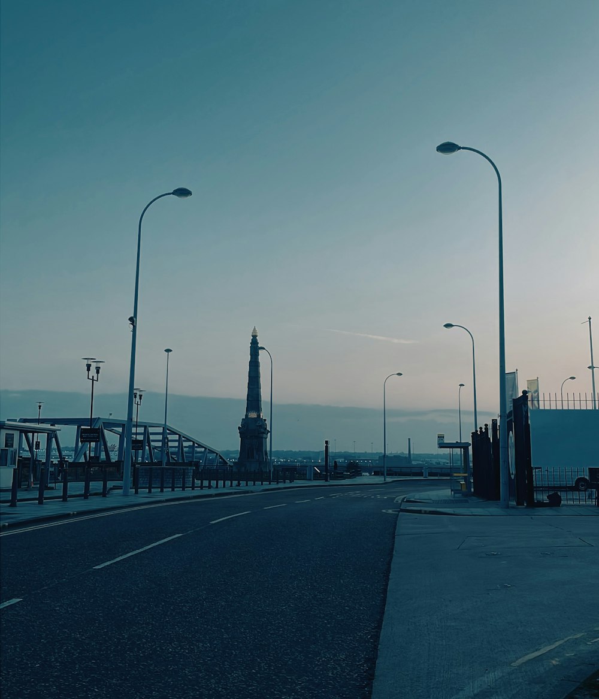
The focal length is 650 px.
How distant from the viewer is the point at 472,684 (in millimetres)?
4840

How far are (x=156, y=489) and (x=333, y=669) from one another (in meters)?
31.6

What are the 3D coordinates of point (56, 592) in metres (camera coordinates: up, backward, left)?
(-2.94, -7.91, 2.93)

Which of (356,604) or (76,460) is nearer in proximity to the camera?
(356,604)

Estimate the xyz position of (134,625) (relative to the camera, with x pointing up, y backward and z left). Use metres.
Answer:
(-2.74, -6.49, 1.64)

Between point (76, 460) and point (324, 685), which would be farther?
point (76, 460)

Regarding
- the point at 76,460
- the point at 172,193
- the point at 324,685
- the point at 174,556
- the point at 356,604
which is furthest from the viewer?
the point at 76,460

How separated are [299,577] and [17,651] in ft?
13.8

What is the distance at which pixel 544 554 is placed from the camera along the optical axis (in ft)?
34.7

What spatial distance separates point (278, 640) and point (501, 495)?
18.0 meters

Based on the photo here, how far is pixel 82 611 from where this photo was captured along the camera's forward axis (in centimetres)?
702

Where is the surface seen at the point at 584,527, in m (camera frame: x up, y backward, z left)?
(-3.93, -14.41, -6.29)

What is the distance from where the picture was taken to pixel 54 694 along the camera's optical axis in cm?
475

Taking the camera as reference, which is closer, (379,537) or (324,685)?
(324,685)

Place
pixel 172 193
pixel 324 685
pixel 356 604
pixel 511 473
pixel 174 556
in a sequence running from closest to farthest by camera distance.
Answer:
pixel 324 685 → pixel 356 604 → pixel 174 556 → pixel 511 473 → pixel 172 193

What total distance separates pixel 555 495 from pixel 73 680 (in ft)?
63.3

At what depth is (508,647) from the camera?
5.64 meters

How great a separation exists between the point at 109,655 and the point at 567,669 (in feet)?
12.2

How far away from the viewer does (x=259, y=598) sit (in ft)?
25.4

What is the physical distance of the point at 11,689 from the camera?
4.87 meters

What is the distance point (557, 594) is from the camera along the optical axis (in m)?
7.58

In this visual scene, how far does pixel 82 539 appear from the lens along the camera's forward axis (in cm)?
1269

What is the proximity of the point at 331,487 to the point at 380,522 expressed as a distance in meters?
30.3
